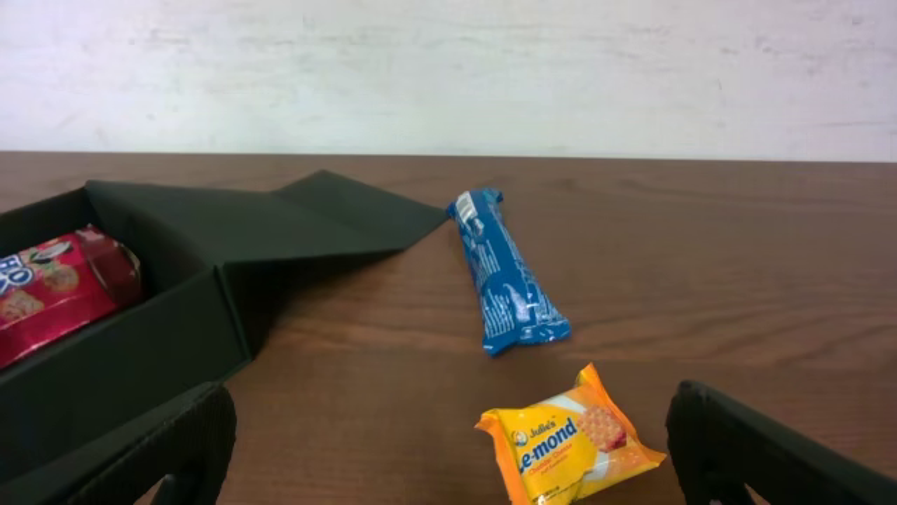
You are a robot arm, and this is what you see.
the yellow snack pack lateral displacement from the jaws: 6 cm to the right
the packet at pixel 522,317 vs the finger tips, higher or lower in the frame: Higher
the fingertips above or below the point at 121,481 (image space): Above
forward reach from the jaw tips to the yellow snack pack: 10 cm
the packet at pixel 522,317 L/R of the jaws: Right
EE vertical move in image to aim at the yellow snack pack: Down
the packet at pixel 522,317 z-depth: 30 cm
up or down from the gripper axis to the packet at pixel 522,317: Down
